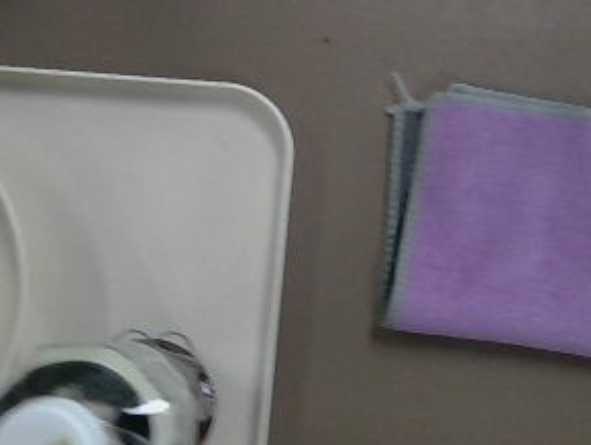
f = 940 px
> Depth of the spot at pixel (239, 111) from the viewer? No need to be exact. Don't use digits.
Eighteen inches.
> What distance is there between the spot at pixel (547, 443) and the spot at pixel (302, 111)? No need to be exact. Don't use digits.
Eight inches.
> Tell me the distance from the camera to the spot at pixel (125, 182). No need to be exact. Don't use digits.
Eighteen inches.
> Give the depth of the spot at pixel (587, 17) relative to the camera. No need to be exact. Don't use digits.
Nineteen inches.
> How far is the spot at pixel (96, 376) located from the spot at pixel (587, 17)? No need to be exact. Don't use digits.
Twelve inches.
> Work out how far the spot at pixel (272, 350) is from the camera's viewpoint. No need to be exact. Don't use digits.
Eighteen inches.
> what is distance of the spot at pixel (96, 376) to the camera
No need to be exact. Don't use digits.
Twelve inches.
